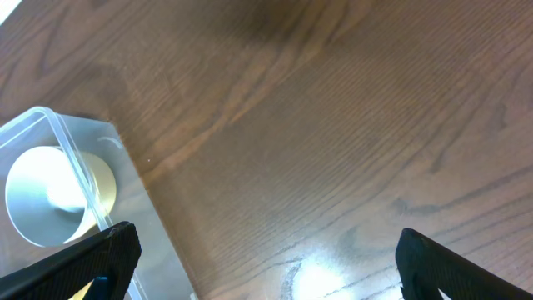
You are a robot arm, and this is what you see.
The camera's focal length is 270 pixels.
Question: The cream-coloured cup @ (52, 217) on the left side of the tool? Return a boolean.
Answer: True

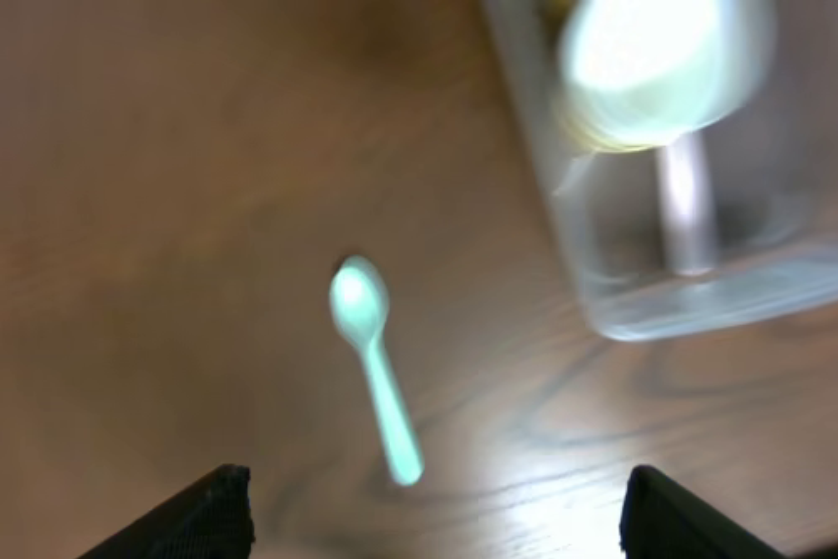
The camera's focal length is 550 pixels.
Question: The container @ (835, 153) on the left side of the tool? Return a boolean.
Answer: False

